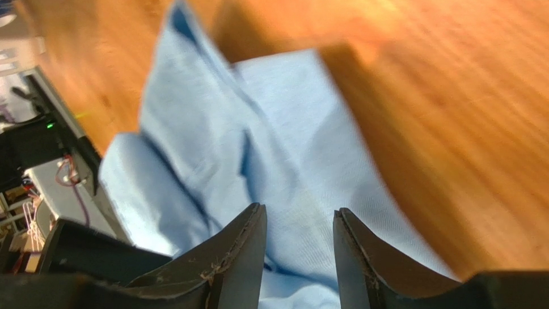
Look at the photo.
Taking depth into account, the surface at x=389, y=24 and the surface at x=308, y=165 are 0.073 m apart.
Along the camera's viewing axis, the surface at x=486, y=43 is 0.116 m out.
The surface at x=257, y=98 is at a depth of 0.185 m.
